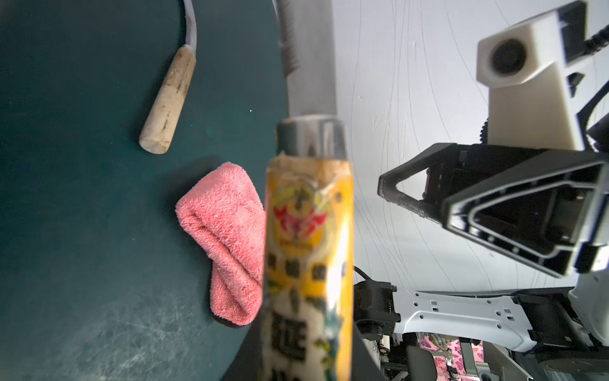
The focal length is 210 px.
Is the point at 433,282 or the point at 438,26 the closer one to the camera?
the point at 438,26

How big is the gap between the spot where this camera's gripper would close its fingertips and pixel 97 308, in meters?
0.151

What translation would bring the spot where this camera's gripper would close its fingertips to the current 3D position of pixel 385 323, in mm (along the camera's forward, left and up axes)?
(252, -136, -160)

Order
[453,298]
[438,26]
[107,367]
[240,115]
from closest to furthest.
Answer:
[107,367]
[240,115]
[453,298]
[438,26]

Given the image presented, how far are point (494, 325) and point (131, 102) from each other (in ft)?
1.766

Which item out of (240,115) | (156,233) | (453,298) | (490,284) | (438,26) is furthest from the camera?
(490,284)

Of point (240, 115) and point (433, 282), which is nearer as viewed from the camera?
point (240, 115)

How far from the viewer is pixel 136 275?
0.555 ft

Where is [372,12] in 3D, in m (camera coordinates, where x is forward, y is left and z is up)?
(0.506, -0.167, 0.384)

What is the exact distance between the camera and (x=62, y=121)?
0.476ft

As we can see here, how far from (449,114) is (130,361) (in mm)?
671

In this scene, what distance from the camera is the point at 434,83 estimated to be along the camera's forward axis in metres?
0.511

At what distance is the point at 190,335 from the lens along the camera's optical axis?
0.652ft

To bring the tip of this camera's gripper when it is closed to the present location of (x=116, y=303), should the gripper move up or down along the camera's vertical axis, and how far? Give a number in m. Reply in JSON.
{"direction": "down", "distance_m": 0.030}

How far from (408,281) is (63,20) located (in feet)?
2.817

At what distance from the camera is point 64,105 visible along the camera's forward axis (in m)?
0.148

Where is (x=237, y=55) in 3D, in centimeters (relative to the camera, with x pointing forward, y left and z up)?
(34.9, 10.6, 19.9)

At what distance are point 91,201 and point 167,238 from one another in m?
0.062

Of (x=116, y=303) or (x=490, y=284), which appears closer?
(x=116, y=303)

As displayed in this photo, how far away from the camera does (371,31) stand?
518 mm

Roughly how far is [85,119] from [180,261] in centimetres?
13.0

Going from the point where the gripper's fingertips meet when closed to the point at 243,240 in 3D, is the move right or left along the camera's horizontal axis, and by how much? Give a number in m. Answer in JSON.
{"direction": "left", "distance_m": 0.055}

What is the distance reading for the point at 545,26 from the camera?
11.8 centimetres

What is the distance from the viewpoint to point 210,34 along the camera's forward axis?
29.8 cm

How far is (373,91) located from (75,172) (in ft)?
1.901

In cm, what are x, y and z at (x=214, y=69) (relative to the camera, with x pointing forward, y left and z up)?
(29.2, 12.1, 14.9)

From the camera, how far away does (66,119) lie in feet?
0.484
